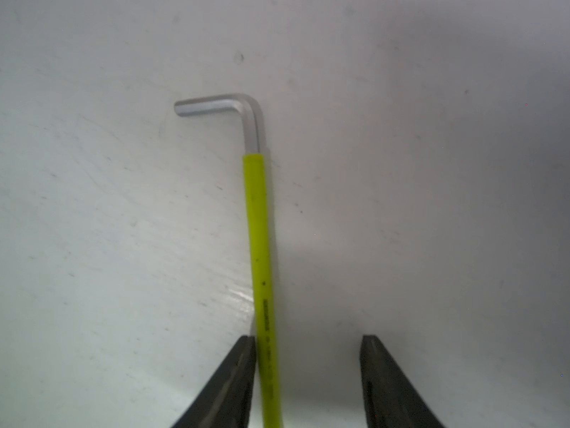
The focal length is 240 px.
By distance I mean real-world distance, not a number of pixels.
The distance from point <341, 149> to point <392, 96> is 1 inch.
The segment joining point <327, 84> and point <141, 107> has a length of 3 inches.
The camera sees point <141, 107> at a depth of 4 inches.
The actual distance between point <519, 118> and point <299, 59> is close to 3 inches.
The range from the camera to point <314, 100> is 4 inches.
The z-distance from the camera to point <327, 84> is 4 inches.
